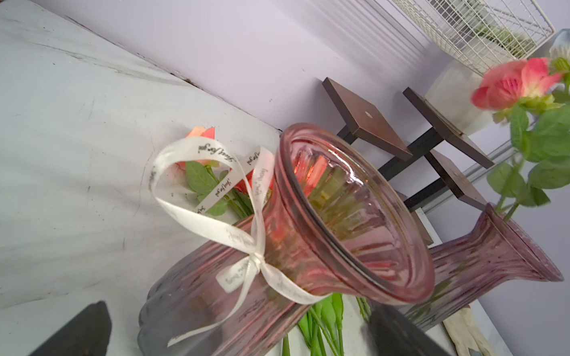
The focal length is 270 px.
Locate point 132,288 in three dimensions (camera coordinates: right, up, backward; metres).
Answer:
(-0.147, -0.100, -0.245)

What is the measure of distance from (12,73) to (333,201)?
406 millimetres

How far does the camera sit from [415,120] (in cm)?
70.2

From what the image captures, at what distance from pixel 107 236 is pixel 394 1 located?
53.1cm

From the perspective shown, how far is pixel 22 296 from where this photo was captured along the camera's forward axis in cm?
18.7

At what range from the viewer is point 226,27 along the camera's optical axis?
0.479m

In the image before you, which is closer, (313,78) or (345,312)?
(345,312)

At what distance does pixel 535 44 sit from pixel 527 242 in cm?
26.9

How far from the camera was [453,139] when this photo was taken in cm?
52.2

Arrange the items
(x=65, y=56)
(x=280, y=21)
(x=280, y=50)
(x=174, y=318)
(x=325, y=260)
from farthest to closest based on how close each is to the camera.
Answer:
(x=280, y=50), (x=280, y=21), (x=65, y=56), (x=174, y=318), (x=325, y=260)

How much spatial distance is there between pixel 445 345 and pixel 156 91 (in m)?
0.663

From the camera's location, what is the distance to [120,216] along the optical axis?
10.87 inches

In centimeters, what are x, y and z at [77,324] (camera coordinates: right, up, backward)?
(-6.1, -4.1, -7.3)

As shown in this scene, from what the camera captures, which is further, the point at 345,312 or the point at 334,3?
the point at 334,3

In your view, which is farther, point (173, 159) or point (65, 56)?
point (65, 56)

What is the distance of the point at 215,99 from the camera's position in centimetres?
55.6

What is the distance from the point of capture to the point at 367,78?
0.601m

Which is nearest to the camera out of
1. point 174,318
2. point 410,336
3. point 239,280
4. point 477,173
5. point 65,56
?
point 410,336

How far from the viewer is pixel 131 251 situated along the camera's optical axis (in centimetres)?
26.3

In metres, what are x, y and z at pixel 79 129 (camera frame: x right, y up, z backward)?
(-0.259, 0.058, -0.304)

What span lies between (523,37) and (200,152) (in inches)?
22.22

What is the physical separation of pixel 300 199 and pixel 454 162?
2.889 ft

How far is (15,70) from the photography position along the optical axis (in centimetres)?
29.0
